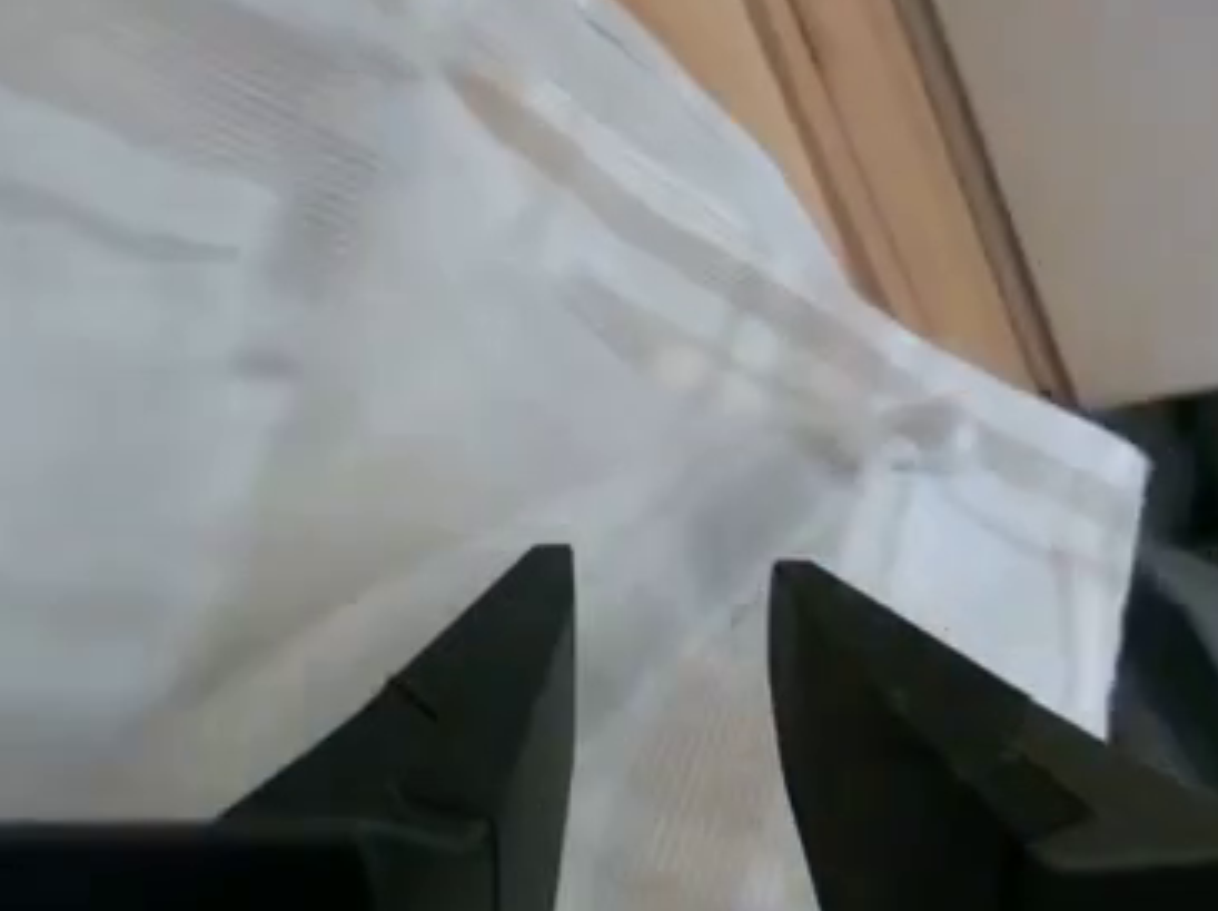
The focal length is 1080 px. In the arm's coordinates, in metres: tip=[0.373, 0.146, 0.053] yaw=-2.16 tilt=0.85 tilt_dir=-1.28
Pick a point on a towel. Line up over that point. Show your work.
Towel: at (665, 679)
Going straight down, the gripper lands at: (473, 615)
Offset right in the image: about 0.041 m
Offset up in the image: about -0.007 m
Image right, in the arm's axes = (cos(yaw), sin(yaw)) = (cos(-2.16), sin(-2.16)) = (-0.556, -0.831)
Image up, in the arm's axes = (-sin(yaw), cos(yaw)) = (0.831, -0.556)
Move = offset right * image right + offset up * image up = 0.041 * (-0.556, -0.831) + (-0.007) * (0.831, -0.556) = (-0.029, -0.030) m
Target = tip + move = (0.373, 0.146) + (-0.029, -0.030) = (0.344, 0.116) m
Distance to move = sqrt((-0.029)^2 + (-0.030)^2) = 0.042 m
Lined up before the move (within 0.02 m)? 0.042 >= 0.02, so no
